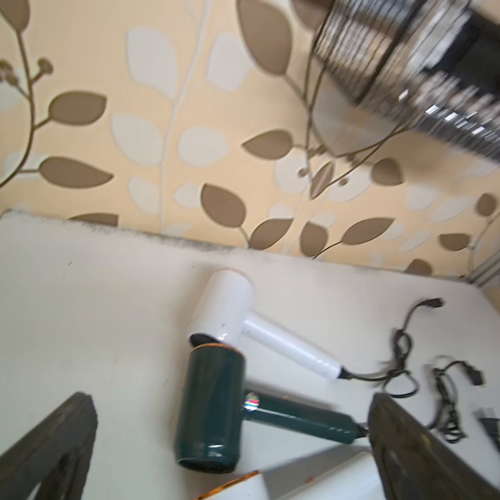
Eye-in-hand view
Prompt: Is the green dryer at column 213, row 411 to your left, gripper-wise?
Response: Yes

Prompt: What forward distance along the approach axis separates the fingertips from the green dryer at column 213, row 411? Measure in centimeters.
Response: Along the tool axis, the green dryer at column 213, row 411 sits beyond the tool tip by 12.7 centimeters.

